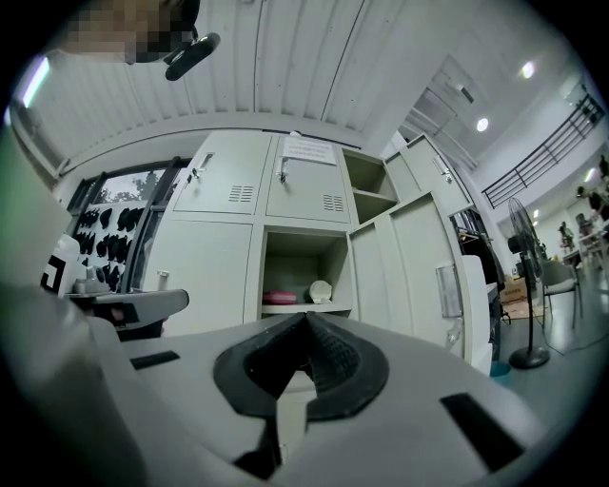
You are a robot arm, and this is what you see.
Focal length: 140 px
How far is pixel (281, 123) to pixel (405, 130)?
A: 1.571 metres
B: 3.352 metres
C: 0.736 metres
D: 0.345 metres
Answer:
B
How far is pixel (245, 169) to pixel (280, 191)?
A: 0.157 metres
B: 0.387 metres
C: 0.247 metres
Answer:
A
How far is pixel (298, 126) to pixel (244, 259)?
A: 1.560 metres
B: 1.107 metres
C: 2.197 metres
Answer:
A
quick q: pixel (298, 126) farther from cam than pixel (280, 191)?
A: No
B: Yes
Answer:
B
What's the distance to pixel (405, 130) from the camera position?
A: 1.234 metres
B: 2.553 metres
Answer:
B
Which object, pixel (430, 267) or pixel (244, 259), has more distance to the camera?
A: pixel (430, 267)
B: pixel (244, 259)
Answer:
B
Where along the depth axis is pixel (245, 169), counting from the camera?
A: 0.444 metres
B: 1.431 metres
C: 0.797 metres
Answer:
A
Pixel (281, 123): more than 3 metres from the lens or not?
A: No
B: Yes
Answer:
A
